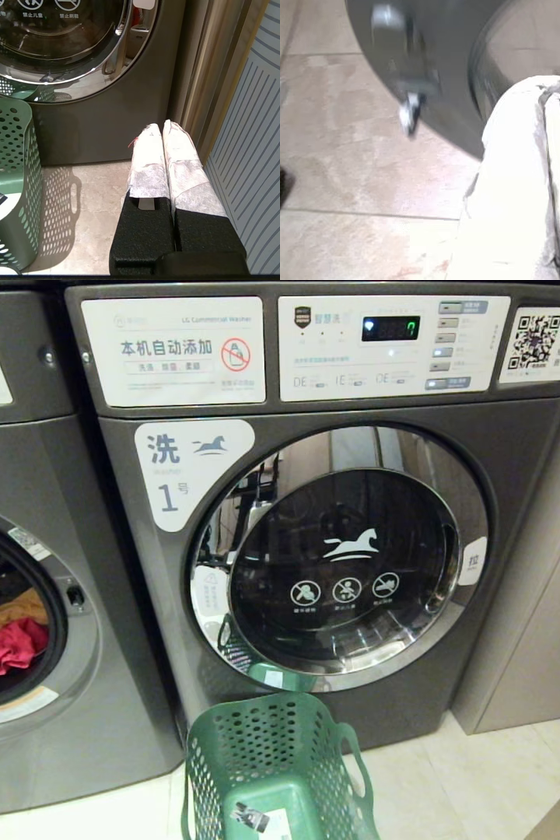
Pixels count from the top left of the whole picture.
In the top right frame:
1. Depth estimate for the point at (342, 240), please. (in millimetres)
1066 mm.
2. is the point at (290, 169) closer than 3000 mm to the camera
Yes.
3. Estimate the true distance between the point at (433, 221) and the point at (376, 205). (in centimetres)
12 cm.
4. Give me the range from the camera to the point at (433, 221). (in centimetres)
100 cm.
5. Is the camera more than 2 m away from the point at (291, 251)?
No.
